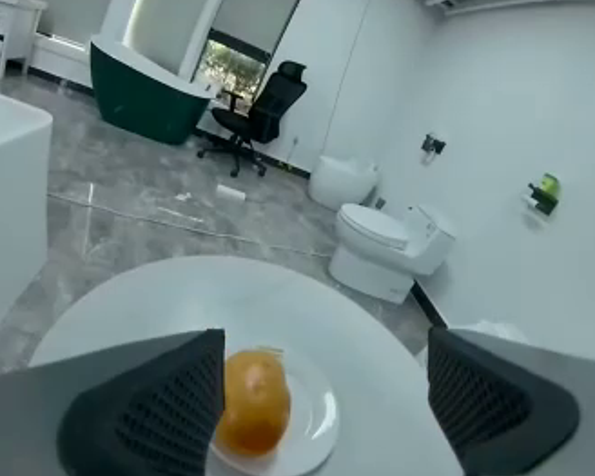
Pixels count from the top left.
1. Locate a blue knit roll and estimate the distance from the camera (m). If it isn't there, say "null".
null
2. Report the point-to-point distance between point (253, 28) and point (476, 11).
Close to 2.28m.
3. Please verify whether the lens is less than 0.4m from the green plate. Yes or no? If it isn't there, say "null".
null
4. Locate the plate and estimate the distance from the camera (m). If it isn't there, say "null".
(307, 436), 0.25m
